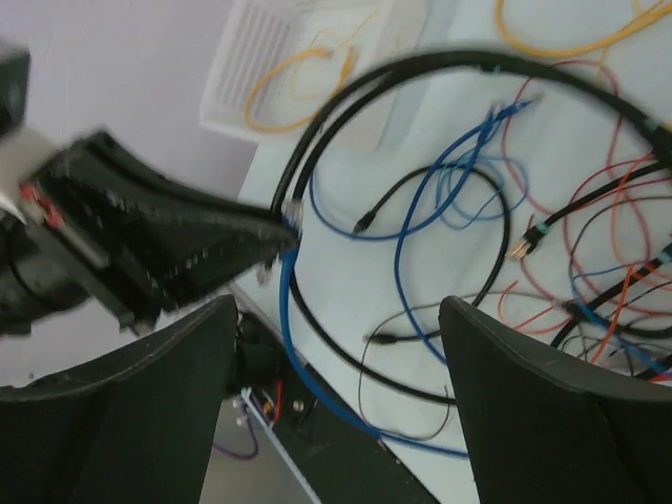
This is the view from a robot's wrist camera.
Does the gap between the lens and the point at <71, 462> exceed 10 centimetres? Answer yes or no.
No

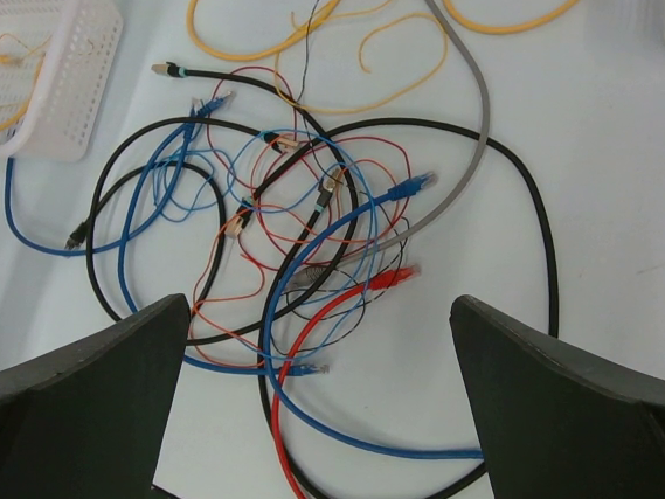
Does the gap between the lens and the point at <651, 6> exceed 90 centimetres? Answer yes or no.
No

